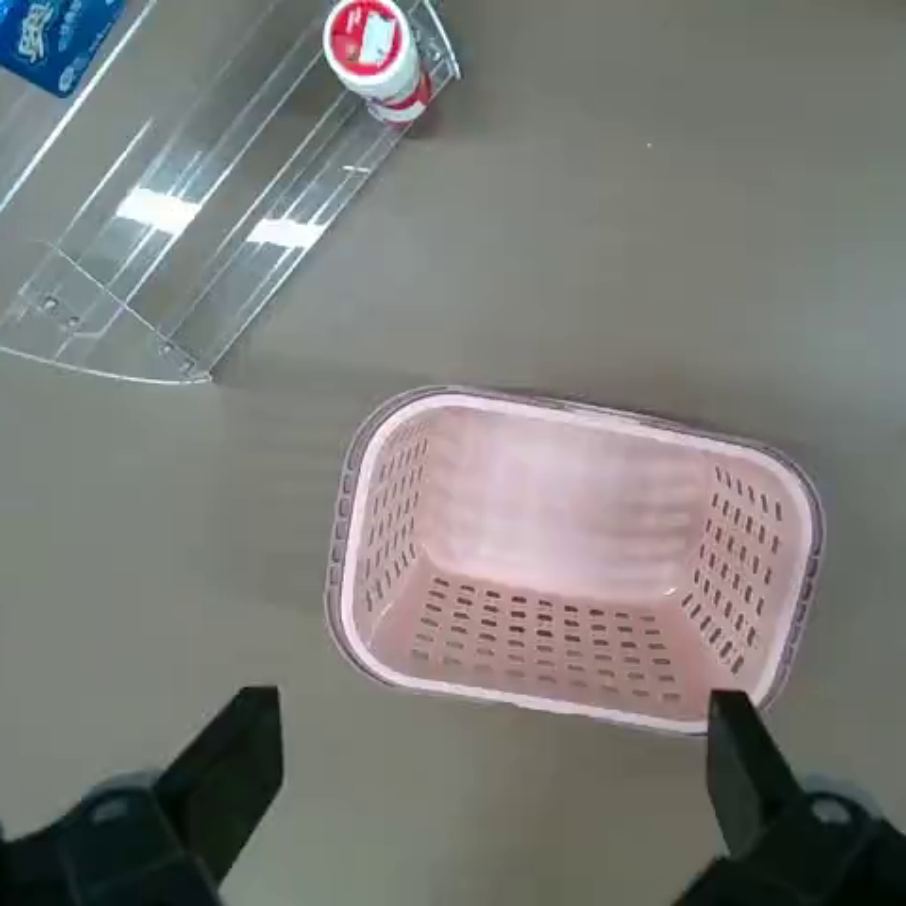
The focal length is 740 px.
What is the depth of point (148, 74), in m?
0.551
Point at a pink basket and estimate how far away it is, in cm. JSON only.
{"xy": [572, 569], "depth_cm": 62.9}
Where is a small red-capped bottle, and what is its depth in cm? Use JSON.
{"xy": [374, 46], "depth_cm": 44.5}
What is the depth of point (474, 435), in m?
0.605
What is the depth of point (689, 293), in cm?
59.6
